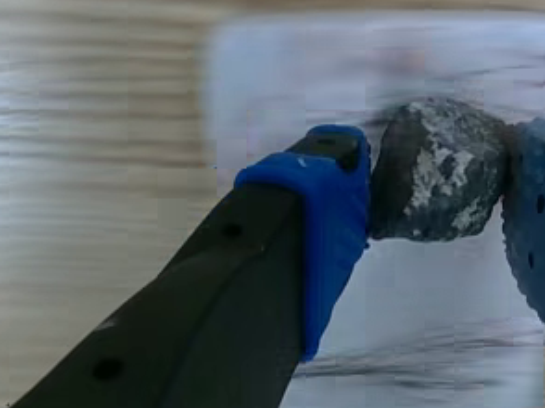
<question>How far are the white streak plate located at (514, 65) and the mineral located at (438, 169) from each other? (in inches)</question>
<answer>0.8 inches</answer>
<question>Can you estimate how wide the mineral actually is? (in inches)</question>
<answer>0.9 inches</answer>
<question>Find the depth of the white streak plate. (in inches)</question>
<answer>4.6 inches</answer>
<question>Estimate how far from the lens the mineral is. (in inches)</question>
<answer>4.9 inches</answer>
